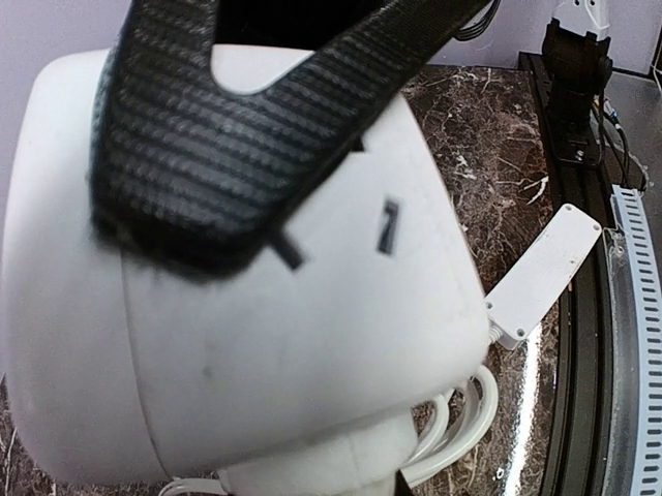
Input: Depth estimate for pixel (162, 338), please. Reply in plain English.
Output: 1.1 inches from the camera.
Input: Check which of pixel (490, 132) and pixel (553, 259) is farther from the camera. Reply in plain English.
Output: That would be pixel (490, 132).
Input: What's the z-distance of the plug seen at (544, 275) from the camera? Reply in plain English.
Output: The depth is 10.5 inches.
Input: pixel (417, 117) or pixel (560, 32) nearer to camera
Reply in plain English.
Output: Pixel (560, 32) sits closer.
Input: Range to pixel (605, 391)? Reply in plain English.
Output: It's 8.7 inches away.
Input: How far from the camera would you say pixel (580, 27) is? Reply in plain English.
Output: About 10.4 inches from the camera.
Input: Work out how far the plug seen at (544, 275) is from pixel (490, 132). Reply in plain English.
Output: Approximately 9.3 inches.
